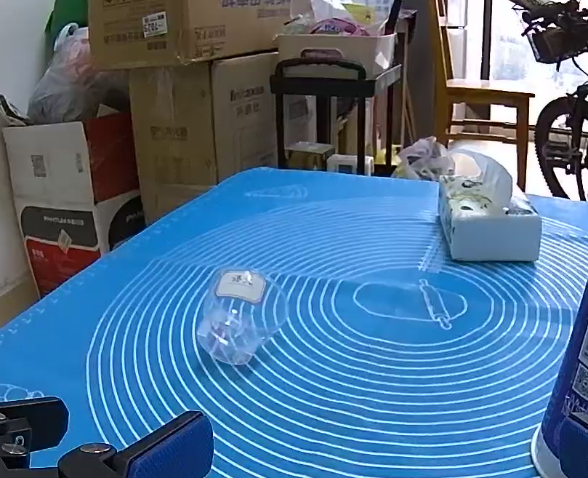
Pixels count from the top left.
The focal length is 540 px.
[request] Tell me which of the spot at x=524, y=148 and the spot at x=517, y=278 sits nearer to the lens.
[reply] The spot at x=517, y=278.
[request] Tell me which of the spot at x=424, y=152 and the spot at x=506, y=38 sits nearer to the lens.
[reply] The spot at x=424, y=152.
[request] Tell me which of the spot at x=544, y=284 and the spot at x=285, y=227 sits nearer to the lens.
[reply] The spot at x=544, y=284.
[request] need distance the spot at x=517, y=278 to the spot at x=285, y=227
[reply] 256mm.
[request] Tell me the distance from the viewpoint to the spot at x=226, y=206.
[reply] 671mm.
